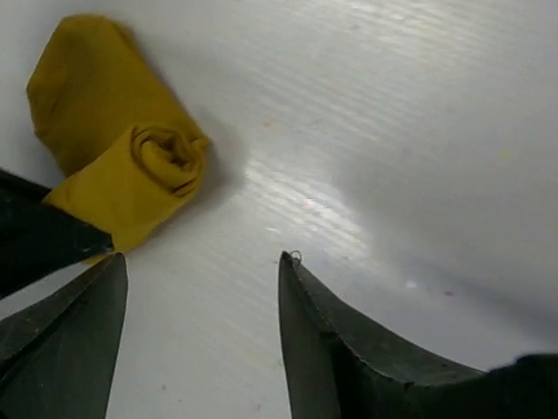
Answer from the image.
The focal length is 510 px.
Should you shift left or right to be lined up with the yellow sock? Answer: Left.
What's the depth to the yellow sock? Answer: About 0.217 meters.
